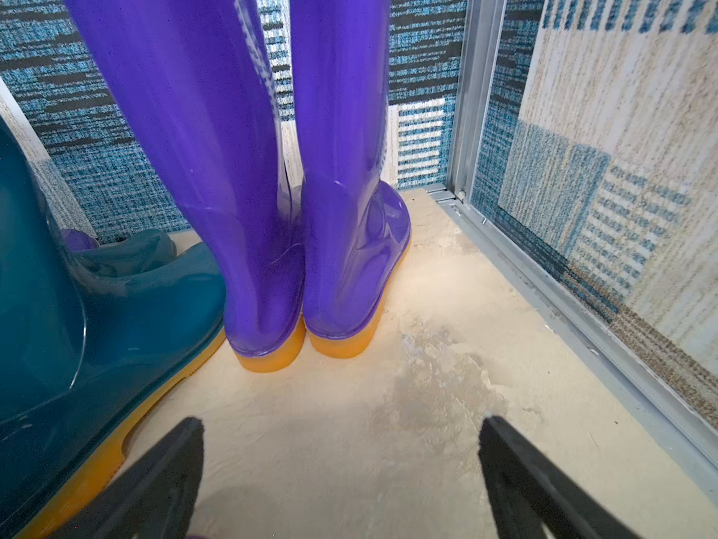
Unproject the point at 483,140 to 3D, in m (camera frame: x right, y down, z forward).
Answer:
(0.181, -0.176, 0.453)

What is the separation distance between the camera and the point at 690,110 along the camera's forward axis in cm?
22.7

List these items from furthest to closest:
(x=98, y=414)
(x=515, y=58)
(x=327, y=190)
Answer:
(x=515, y=58)
(x=98, y=414)
(x=327, y=190)

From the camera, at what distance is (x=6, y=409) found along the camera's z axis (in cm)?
13.7

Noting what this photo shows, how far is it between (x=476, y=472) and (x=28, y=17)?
0.56 m

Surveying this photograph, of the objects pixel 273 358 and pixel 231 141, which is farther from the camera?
pixel 273 358

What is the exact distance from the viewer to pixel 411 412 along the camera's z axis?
21.6 cm

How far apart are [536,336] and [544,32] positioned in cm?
29.3

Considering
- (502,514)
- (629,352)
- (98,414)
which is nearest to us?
(502,514)

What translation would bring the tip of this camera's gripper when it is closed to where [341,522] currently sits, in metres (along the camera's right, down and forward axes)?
(-0.006, 0.084, 0.078)

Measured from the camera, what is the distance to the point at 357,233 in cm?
18.9

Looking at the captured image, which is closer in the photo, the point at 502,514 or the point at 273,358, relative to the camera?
the point at 502,514

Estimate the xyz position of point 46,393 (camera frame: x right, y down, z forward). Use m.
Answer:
(-0.166, 0.061, 0.151)

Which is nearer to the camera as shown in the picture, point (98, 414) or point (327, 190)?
point (327, 190)

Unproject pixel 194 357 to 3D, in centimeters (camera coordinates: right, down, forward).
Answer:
(-13.3, 6.6, 23.7)

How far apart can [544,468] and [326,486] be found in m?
0.15

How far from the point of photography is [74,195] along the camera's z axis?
394 mm

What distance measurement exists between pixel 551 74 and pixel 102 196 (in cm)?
57.5

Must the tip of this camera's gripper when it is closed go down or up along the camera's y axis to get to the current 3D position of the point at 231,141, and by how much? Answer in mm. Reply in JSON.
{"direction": "up", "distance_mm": 102}

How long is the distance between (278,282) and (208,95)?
0.389ft

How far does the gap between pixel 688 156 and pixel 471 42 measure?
0.902 ft

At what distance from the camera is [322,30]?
0.11 metres

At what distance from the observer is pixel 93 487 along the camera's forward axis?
0.18 metres

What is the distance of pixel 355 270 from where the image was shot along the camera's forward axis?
0.711ft

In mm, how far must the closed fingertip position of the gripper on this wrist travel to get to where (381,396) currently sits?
137

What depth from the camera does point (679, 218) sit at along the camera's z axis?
0.25m

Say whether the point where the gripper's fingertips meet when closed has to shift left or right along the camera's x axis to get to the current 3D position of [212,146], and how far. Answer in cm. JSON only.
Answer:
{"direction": "left", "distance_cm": 5.6}
